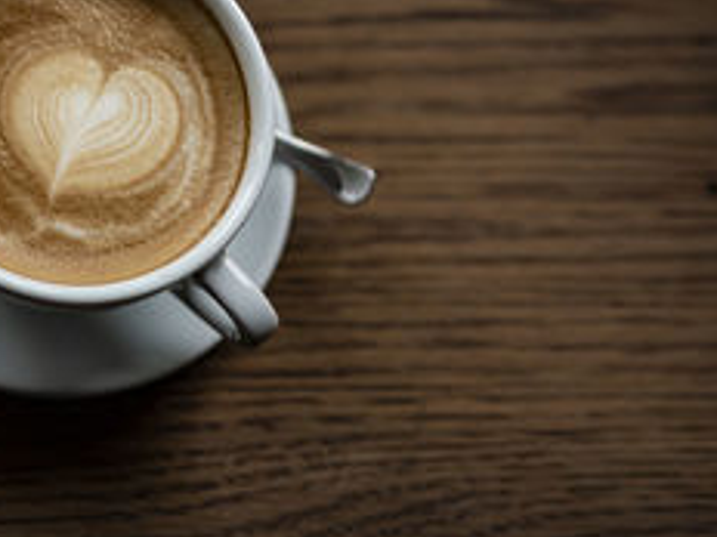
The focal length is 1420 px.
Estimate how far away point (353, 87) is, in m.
0.456
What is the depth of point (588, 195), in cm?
46.4
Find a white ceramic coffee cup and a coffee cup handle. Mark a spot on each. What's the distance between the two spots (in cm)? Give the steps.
White ceramic coffee cup: pixel (202, 257), depth ≈ 37.3 cm
Coffee cup handle: pixel (230, 303), depth ≈ 37.3 cm
Difference across the image ≈ 1.4 cm
Depth difference = 37.3 - 37.3 = 0.0 cm
Total distance = √(difference across the image² + depth difference²) = √(1.4² + 0.0²) = 1.4 cm
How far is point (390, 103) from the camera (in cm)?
45.7
